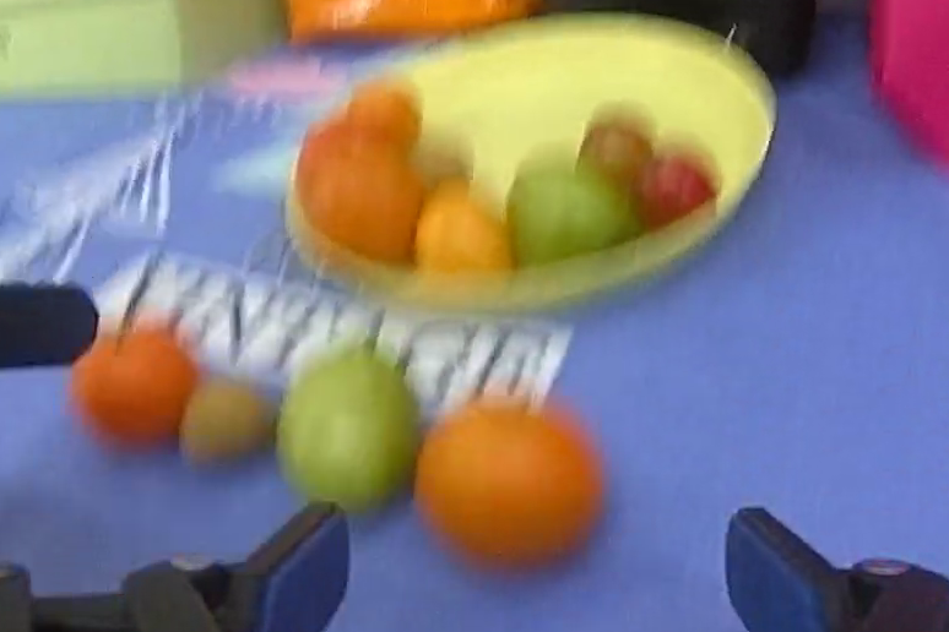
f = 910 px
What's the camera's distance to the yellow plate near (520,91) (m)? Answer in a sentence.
Seen from the camera, the yellow plate near (520,91) lies at a depth of 0.408 m.
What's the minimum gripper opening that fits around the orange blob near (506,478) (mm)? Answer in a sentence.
The orange blob near (506,478) has a width of 42 mm.
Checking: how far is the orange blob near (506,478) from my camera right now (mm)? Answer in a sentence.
Looking through the camera, the orange blob near (506,478) is about 190 mm away.
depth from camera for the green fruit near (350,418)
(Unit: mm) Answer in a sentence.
The green fruit near (350,418) sits 211 mm from the camera.
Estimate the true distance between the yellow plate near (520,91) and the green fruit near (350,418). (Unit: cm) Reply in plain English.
Straight-line distance, the yellow plate near (520,91) to the green fruit near (350,418): 23.5 cm.
